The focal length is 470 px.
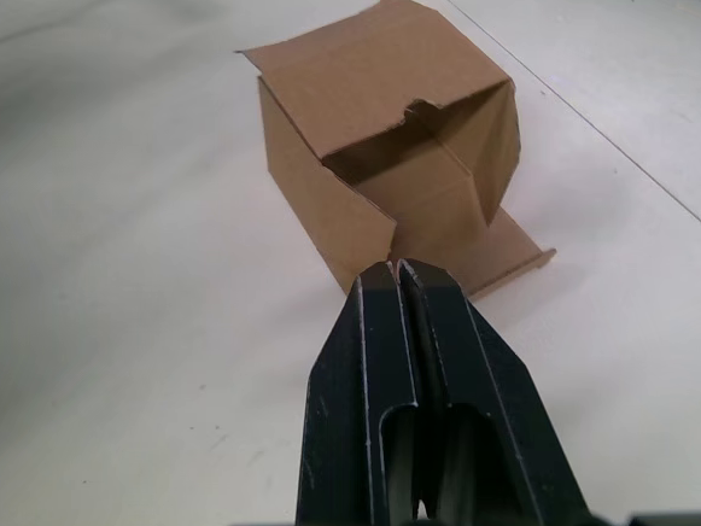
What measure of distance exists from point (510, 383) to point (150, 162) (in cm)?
26.1

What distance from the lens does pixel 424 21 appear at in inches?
8.70

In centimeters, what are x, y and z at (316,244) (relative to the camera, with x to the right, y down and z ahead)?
(-1.6, -0.9, 23.3)

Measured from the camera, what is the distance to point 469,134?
0.232 m

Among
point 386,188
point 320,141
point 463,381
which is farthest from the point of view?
point 386,188

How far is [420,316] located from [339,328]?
0.50 inches

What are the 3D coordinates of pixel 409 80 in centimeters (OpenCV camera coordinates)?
(2.5, -7.7, 19.8)

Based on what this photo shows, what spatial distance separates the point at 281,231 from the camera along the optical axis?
24.3 cm

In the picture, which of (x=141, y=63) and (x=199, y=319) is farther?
(x=141, y=63)

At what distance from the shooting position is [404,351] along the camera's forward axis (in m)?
0.067

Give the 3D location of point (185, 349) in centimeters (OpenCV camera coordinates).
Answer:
(-7.3, 3.8, 21.2)

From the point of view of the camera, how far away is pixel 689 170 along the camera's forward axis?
0.800 ft

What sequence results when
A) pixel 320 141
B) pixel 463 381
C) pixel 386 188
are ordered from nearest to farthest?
1. pixel 463 381
2. pixel 320 141
3. pixel 386 188

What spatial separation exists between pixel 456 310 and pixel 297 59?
175 millimetres

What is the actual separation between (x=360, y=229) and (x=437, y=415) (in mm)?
125

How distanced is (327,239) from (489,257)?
7.8cm

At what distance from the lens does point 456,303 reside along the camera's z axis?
74mm

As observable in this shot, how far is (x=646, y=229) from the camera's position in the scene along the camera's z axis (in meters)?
0.224

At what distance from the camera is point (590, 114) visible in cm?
27.0

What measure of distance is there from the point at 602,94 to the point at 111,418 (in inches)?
12.27

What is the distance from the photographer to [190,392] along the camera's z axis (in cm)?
20.1

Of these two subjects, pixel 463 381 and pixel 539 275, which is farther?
pixel 539 275

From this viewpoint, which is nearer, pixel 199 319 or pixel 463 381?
pixel 463 381
